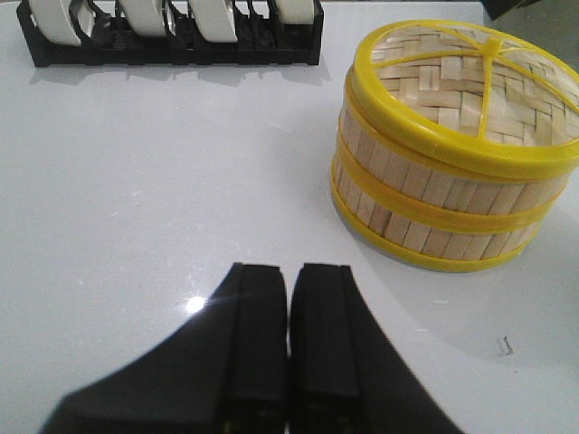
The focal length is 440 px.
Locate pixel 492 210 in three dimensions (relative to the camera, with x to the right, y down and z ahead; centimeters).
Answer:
(16.1, 1.1, 35.5)

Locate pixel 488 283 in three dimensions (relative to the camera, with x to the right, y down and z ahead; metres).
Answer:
(0.180, 0.079, 0.405)

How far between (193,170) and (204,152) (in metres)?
0.034

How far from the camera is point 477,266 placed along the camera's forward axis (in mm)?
410

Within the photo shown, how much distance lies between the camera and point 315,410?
0.073 meters

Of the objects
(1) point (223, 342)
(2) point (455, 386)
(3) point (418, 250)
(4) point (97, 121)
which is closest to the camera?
(1) point (223, 342)

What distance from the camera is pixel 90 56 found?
0.617m

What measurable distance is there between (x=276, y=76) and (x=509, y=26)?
37.5 cm

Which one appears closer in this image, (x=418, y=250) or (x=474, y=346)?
(x=474, y=346)

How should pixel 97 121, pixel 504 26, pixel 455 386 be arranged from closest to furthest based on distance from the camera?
pixel 455 386, pixel 97 121, pixel 504 26

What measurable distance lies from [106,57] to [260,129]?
25.5 centimetres

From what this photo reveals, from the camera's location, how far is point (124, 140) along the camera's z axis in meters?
0.515

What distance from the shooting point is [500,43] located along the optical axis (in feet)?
1.282

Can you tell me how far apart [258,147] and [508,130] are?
277mm

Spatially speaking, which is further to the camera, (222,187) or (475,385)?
(222,187)

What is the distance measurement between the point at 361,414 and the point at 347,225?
0.378m

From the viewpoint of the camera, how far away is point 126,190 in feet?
1.499

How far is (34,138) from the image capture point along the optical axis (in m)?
0.508

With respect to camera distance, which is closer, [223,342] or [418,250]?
[223,342]

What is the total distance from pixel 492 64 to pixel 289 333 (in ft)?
1.170

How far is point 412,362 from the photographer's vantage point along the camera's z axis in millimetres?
347

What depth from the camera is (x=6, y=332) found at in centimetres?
34.2

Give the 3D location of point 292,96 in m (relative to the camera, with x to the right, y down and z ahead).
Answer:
(0.004, -0.138, 0.610)
